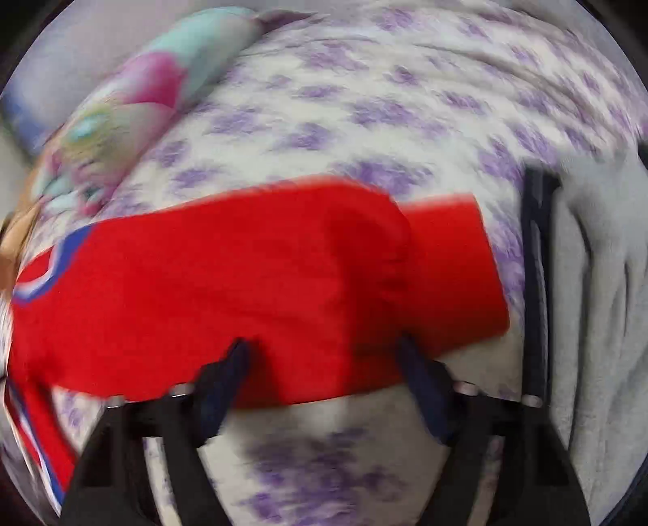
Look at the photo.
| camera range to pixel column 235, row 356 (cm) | 9.4 |
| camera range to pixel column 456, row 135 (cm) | 15.4 |
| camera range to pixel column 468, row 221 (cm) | 12.0 |
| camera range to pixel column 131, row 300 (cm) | 13.0 |
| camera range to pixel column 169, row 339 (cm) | 11.8 |
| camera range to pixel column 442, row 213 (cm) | 12.3 |
